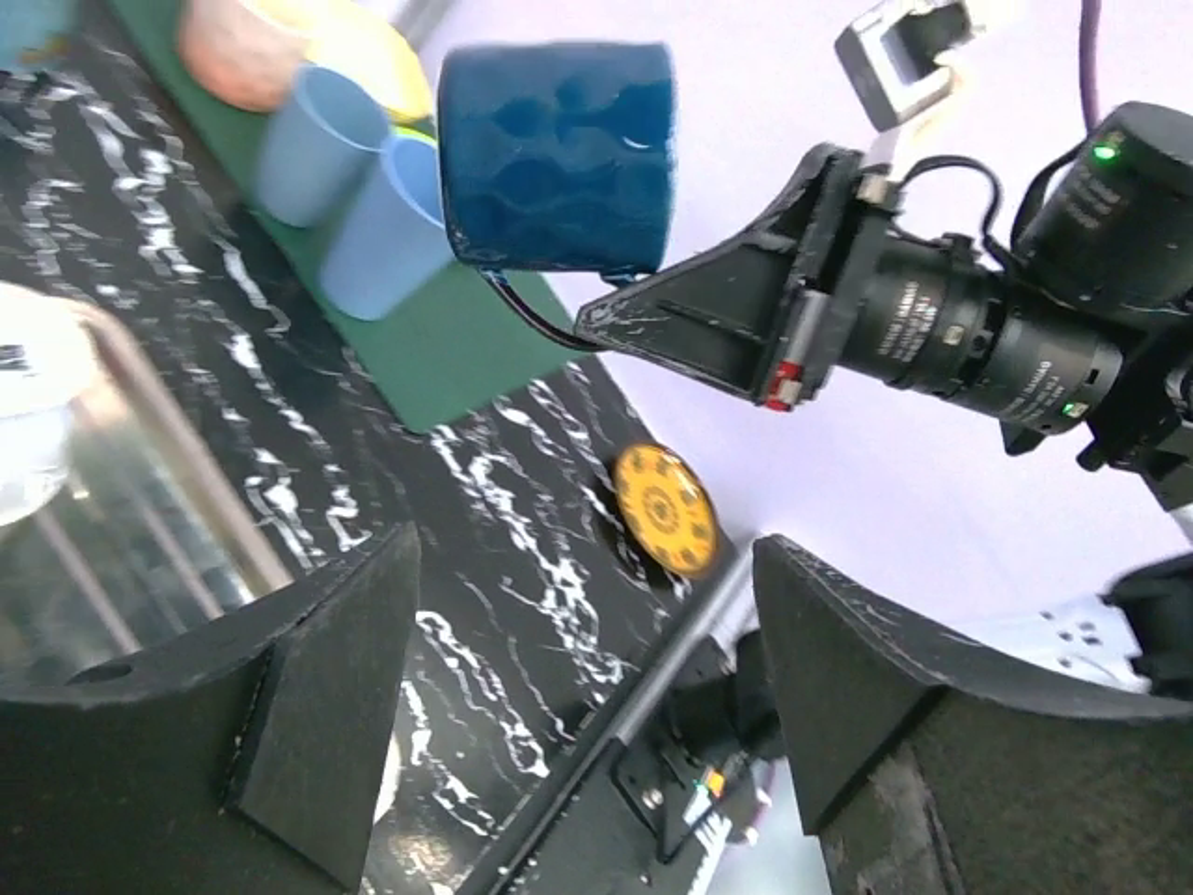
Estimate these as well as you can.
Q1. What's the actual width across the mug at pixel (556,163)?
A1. About 0.076 m, judging by the image.

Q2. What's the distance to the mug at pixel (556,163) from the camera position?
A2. The mug at pixel (556,163) sits about 0.236 m away.

